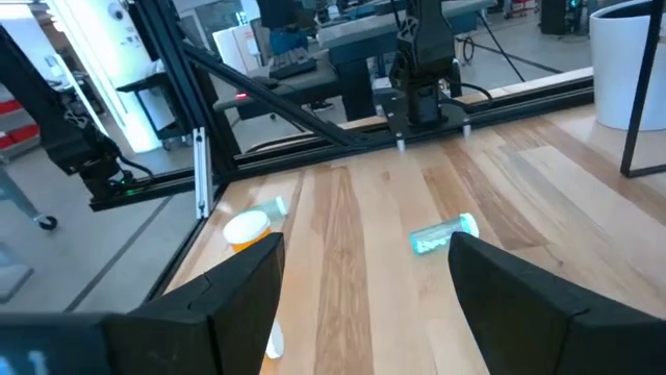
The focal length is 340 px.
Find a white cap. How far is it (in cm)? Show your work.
Pixel: (244, 228)
Edge pixels: (224, 238), (266, 217)
Span in the image = √((266 - 224)² + (238 - 217)²) = 47 px
Physical span ≈ 4.4 cm
Depth = focal length × physical span / span in the image = 340 × 4.4 / 47 = 31.8 cm
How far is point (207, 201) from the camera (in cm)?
52.1
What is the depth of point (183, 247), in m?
0.451
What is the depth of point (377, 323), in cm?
27.6
